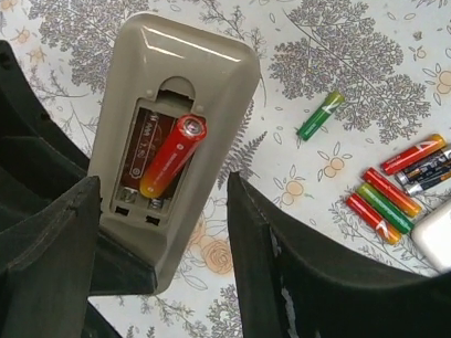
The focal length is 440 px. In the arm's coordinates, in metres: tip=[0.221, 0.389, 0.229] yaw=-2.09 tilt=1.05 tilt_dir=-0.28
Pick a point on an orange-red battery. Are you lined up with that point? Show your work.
Orange-red battery: pixel (187, 133)
Spot straight below the gripper: (176, 187)
Error right in the image ≈ 0.012 m
Error up in the image ≈ 0.018 m
Image right, in the arm's axes = (cos(yaw), sin(yaw)) = (cos(-2.09), sin(-2.09)) = (-0.496, -0.868)
Image up, in the arm's axes = (-sin(yaw), cos(yaw)) = (0.868, -0.496)
Move = error right × image right + error up × image up = 0.012 × (-0.496, -0.868) + 0.018 × (0.868, -0.496) = (0.010, -0.019) m
Goal = tip + move = (0.221, 0.389) + (0.010, -0.019) = (0.231, 0.370) m
Length of the move = √(0.010² + (-0.019)²) = 0.021 m
Lined up (within 0.02 m)? 0.021 ≥ 0.02, so no
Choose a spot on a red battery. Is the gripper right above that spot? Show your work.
Red battery: pixel (436, 143)
Spot straight below the gripper: (176, 187)
Error right in the image ≈ 0.114 m
Error up in the image ≈ 0.031 m
Image right, in the arm's axes = (cos(yaw), sin(yaw)) = (cos(-2.09), sin(-2.09)) = (-0.496, -0.868)
Image up, in the arm's axes = (-sin(yaw), cos(yaw)) = (0.868, -0.496)
Move = error right × image right + error up × image up = 0.114 × (-0.496, -0.868) + 0.031 × (0.868, -0.496) = (-0.030, -0.114) m
Goal = tip + move = (0.221, 0.389) + (-0.030, -0.114) = (0.191, 0.275) m
Length of the move = √((-0.030)² + (-0.114)²) = 0.118 m
Lined up (within 0.02 m)? 0.118 ≥ 0.02, so no
